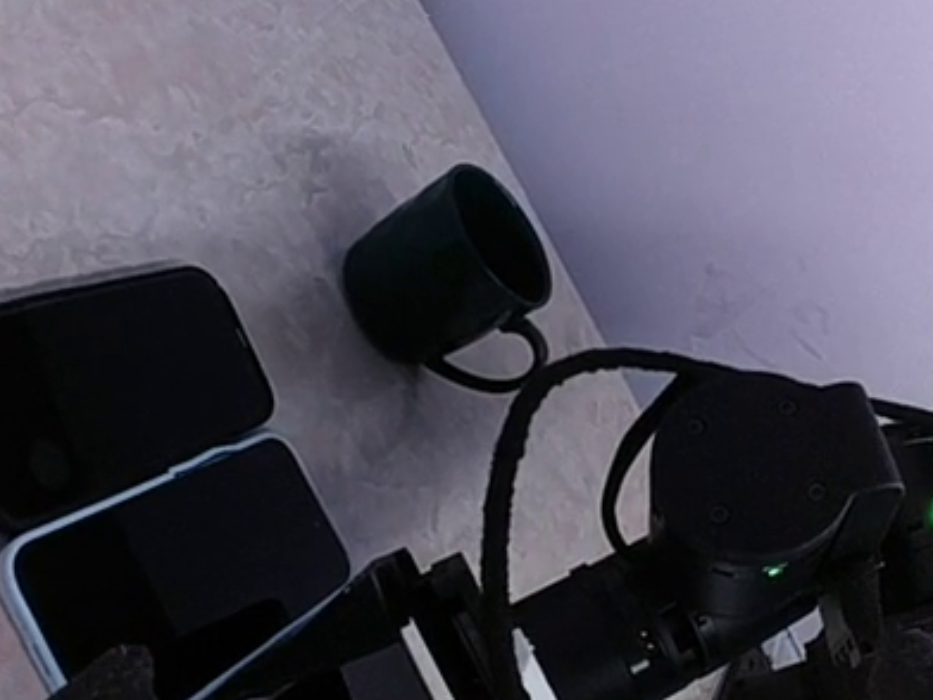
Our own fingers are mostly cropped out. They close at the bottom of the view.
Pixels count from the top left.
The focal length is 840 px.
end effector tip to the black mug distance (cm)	33.5
